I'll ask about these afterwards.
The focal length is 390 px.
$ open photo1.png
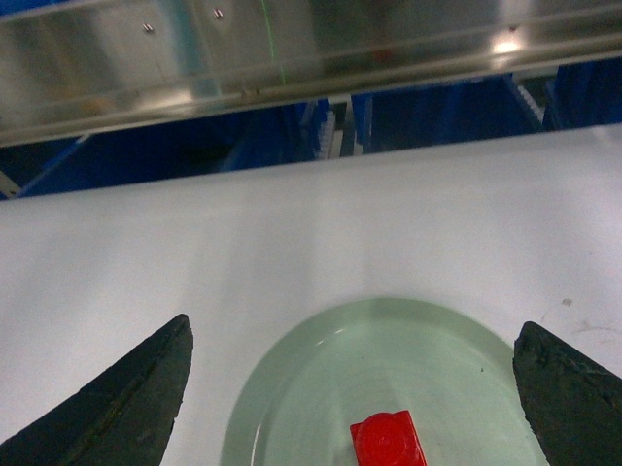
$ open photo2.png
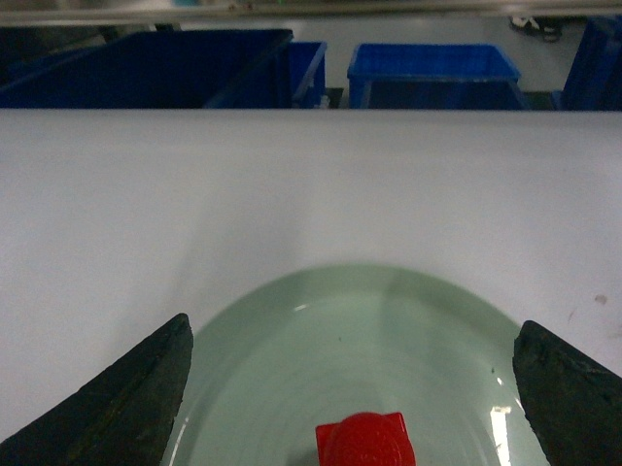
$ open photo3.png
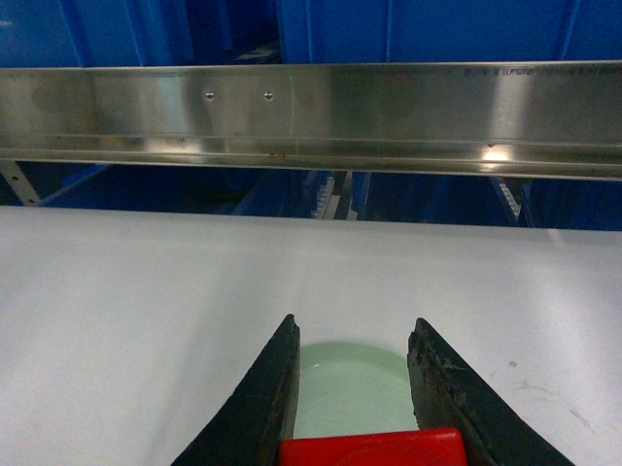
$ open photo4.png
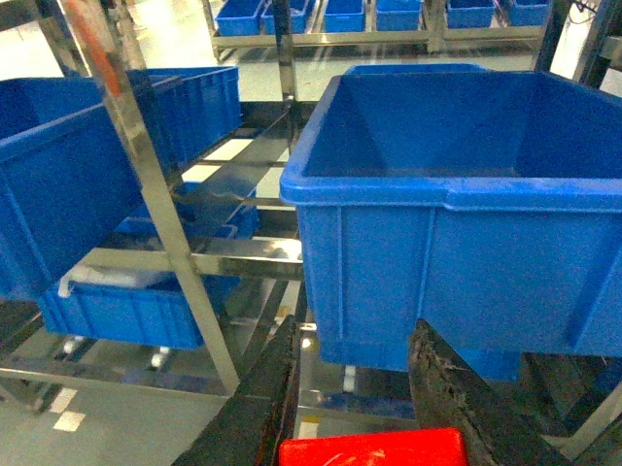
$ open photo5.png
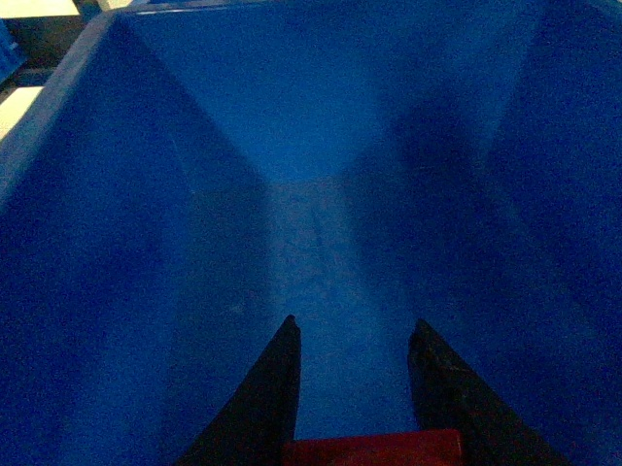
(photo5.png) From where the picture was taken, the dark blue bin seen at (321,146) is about 38.0cm away.
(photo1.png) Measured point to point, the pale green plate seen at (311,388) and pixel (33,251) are 35.0cm apart.
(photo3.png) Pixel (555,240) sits 42.7cm from the camera.
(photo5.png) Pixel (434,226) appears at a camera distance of 35.7cm.
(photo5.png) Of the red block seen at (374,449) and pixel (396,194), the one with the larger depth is pixel (396,194).
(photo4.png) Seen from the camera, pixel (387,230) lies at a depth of 30.0cm.
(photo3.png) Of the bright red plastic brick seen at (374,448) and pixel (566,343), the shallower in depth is the bright red plastic brick seen at (374,448).
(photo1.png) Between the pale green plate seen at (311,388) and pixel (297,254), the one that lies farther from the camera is pixel (297,254).
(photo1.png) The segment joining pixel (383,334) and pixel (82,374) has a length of 23.5cm.
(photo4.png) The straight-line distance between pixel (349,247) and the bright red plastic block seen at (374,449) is 25.1cm.
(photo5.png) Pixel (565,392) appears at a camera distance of 25.8cm.
